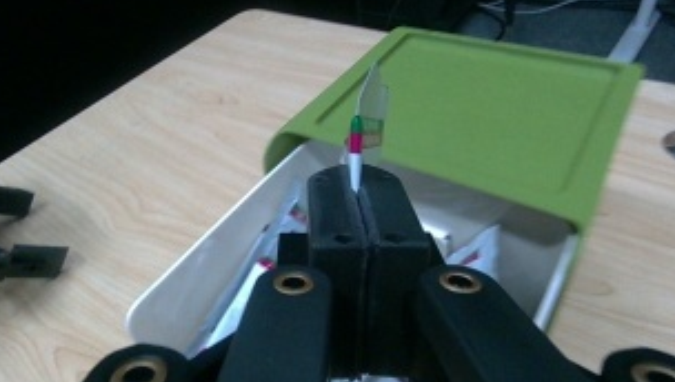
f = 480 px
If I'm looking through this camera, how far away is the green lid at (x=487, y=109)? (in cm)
24.2 cm.
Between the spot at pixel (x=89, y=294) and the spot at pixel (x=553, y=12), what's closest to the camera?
The spot at pixel (x=89, y=294).
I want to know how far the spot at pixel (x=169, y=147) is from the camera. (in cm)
45.5 cm.
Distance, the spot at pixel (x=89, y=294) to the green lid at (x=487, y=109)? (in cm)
29.2 cm.
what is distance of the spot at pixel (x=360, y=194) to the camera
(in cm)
10.4 cm.
